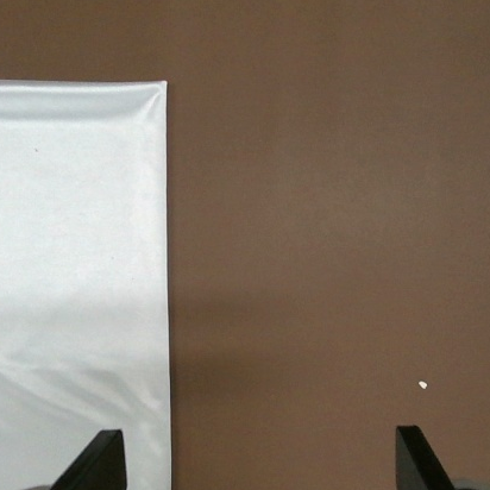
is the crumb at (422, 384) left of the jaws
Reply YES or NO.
NO.
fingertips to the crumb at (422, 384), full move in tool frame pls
Right 6.8 inches, down 5.0 inches, forward 14.9 inches.
